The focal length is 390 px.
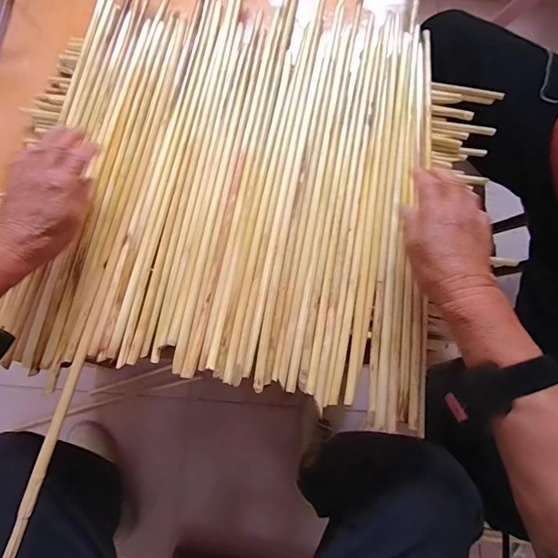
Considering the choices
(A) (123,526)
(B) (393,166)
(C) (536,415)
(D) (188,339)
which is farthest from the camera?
(A) (123,526)

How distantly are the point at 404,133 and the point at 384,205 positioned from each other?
97 millimetres

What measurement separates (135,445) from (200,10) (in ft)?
2.484

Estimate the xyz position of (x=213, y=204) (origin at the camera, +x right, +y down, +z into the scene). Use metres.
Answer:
(-0.076, -0.086, 0.441)

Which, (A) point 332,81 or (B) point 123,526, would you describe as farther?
(B) point 123,526

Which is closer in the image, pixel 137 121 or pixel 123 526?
pixel 137 121

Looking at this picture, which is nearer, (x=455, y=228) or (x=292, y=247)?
(x=455, y=228)

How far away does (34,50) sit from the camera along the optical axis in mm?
540

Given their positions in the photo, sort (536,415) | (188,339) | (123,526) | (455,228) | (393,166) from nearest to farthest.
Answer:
(536,415)
(455,228)
(188,339)
(393,166)
(123,526)

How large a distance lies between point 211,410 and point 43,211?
57.2cm

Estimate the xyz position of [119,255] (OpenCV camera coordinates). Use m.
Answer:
(-0.173, -0.026, 0.412)

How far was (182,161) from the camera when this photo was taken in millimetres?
456

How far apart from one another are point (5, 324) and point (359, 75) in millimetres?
502

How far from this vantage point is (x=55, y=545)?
398 mm

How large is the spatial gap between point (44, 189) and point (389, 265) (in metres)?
0.345

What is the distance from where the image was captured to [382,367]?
39.7 centimetres

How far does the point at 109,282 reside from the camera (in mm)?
401

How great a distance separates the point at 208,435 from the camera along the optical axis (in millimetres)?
784

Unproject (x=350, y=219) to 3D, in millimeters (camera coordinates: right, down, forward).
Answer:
(79, -67, 438)

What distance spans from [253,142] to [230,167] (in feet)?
0.142

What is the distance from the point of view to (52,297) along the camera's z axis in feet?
1.294

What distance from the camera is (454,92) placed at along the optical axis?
0.501 meters

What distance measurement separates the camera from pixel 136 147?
18.02 inches
